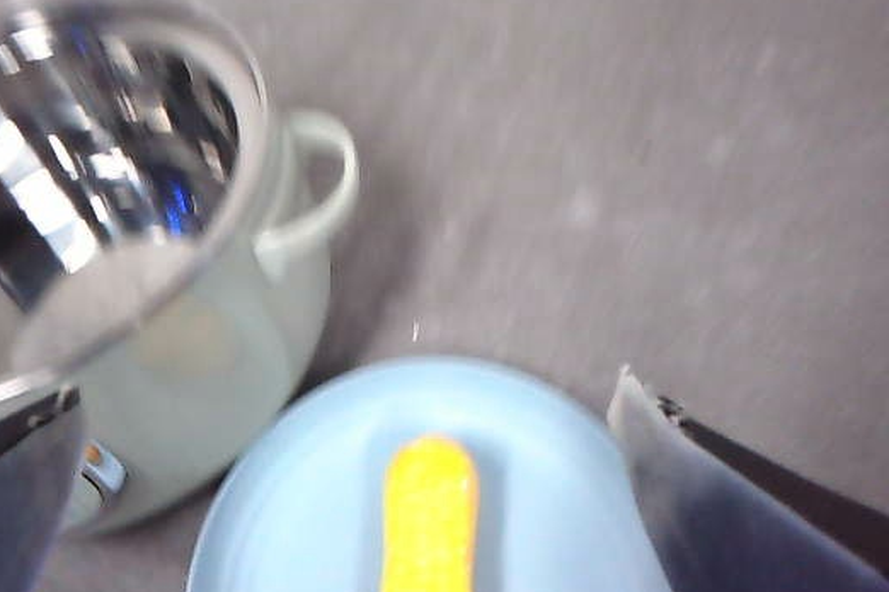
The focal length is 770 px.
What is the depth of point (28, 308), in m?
0.425
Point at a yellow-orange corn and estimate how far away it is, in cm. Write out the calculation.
Position in the image: (433, 487)
Opposite edges: (384, 551), (473, 553)
Span in the image = sqrt((473 - 384)^2 + (553 - 551)^2) = 89 px
Actual span ≈ 3.5 cm
Distance from the camera = focal length * actual span / span in the image = 770 * 3.5 / 89 = 30.3 cm
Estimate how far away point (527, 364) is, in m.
0.388
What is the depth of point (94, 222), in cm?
43.7
